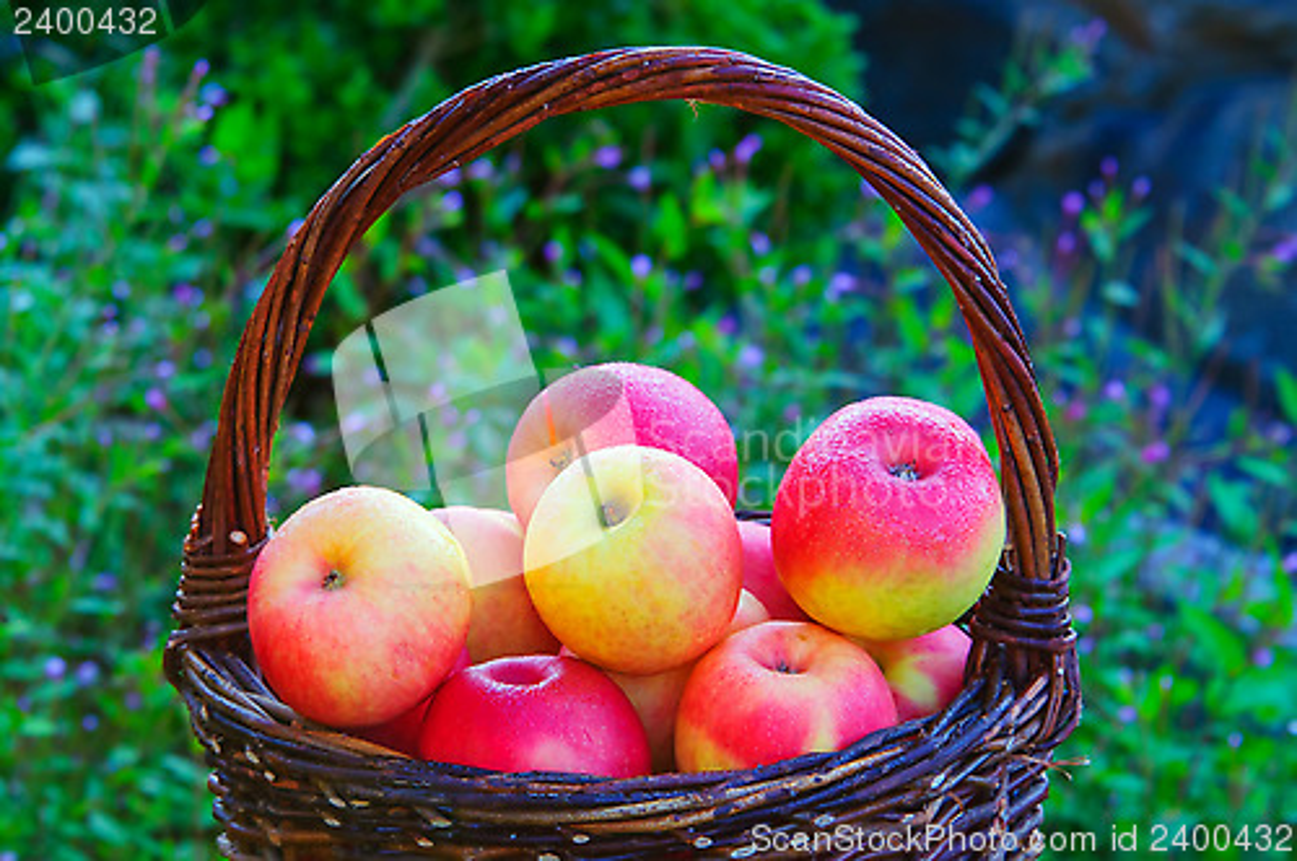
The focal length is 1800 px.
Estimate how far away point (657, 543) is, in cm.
58.7
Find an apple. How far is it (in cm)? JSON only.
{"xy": [888, 519], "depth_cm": 59.3}
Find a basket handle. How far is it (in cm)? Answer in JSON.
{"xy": [631, 86], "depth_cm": 56.1}
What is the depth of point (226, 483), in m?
0.593
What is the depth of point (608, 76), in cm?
56.3
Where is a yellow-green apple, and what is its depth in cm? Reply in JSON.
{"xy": [359, 608], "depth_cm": 56.9}
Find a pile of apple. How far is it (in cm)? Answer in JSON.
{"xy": [639, 592], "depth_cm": 58.2}
